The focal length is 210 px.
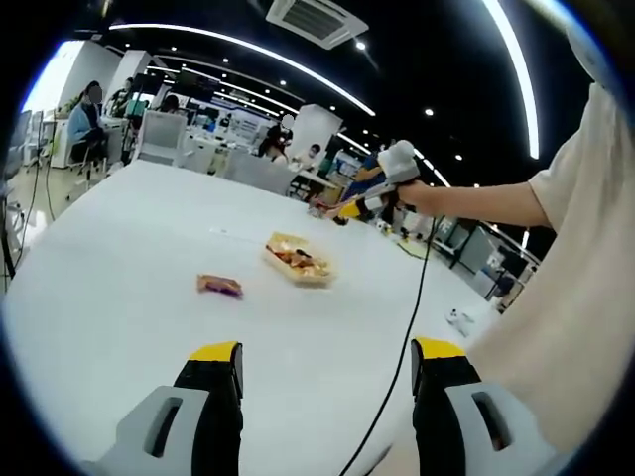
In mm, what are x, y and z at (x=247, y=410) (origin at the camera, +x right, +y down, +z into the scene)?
(-89, 196, 181)

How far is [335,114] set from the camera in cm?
505.9

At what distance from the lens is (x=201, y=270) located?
360mm

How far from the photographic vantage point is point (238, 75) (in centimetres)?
403.4

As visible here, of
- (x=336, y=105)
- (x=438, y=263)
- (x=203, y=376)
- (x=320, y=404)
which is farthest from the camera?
(x=336, y=105)

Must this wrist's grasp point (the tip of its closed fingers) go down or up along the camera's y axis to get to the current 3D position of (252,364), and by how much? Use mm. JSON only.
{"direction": "down", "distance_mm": 115}

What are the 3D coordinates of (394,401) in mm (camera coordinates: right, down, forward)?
(123, 267, 272)

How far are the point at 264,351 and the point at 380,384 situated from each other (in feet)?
0.683

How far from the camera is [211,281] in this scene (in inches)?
12.87

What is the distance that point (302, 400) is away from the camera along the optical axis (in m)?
0.227

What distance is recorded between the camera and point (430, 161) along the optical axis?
4745 mm

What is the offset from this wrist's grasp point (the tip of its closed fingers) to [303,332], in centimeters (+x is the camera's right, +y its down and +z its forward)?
(-3.2, 10.5, 22.5)

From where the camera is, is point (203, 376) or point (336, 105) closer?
point (203, 376)

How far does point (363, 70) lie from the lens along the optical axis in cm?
272.8

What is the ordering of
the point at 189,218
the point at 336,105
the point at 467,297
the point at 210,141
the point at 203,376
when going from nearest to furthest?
the point at 203,376
the point at 189,218
the point at 467,297
the point at 210,141
the point at 336,105

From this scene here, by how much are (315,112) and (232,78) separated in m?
2.691

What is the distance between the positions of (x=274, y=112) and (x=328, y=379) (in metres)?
6.536

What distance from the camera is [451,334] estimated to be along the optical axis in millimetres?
571

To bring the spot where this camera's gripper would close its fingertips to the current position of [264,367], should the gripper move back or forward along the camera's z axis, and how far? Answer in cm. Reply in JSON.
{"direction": "forward", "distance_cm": 12.7}

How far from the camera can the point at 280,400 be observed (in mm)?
214

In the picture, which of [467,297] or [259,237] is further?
[467,297]

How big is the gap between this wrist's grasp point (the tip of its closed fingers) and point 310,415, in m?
0.191

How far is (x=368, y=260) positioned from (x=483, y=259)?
5.518 metres

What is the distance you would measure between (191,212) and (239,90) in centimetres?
636.1

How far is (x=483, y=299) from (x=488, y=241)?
4.762 metres

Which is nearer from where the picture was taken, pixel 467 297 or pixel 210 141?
pixel 467 297

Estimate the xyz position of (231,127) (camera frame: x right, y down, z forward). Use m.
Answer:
(-2.542, -3.285, 4.832)
